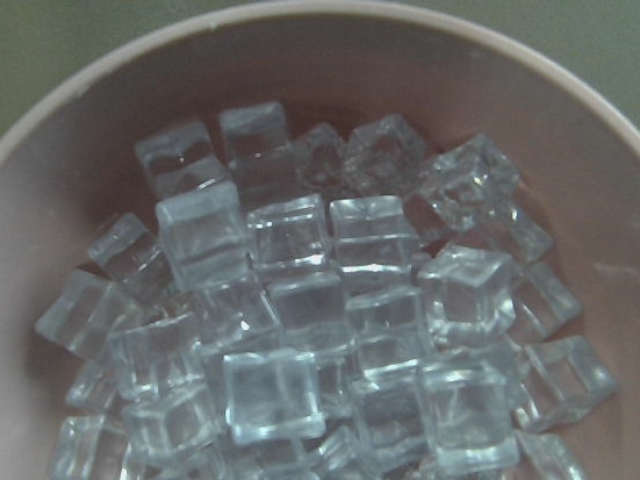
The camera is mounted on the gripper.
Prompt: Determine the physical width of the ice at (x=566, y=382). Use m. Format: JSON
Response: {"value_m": 0.026}

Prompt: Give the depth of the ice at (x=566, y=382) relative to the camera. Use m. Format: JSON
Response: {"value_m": 0.163}

